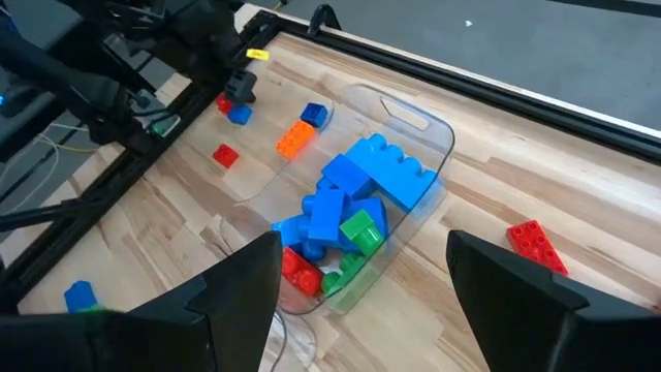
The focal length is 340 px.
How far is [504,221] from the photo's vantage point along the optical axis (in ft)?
1.30

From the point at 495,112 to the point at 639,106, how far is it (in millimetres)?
1243

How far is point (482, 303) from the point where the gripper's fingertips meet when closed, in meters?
0.04

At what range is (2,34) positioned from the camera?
45.9cm

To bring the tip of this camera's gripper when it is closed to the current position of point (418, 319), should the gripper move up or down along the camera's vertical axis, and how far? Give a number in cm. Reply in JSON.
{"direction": "down", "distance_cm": 13.0}

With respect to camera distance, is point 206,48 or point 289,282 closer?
point 289,282

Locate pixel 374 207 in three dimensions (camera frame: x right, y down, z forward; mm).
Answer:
(47, 24, 416)

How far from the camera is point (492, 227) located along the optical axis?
1.303 ft

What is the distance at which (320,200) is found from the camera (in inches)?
16.07

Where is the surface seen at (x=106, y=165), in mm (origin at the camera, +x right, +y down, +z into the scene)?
(-488, -46, 710)

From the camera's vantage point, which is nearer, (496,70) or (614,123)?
(614,123)

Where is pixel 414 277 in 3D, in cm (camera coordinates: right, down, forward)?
(9.3, 10.7, 40.1)

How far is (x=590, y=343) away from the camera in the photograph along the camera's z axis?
54 mm

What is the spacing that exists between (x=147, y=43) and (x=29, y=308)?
0.52m

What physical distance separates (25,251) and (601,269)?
0.91m

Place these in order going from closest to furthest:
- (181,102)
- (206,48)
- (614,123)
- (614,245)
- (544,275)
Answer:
(544,275)
(614,245)
(614,123)
(206,48)
(181,102)

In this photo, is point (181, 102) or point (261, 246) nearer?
point (261, 246)

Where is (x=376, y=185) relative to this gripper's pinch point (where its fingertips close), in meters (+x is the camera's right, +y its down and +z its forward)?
(0.043, -0.021, 0.338)

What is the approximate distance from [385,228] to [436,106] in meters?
0.21

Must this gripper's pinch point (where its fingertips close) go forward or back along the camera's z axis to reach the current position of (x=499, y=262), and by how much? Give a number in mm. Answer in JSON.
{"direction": "back", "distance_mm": 30}

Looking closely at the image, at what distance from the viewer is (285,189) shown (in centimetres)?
52.4

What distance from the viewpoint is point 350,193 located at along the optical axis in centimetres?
43.3

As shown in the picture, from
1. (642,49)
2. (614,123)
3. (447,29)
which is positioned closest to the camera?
(614,123)

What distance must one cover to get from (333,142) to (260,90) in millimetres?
222

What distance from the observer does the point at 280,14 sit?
2.388ft

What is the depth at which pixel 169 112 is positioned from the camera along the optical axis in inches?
26.89

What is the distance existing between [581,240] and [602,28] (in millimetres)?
1643
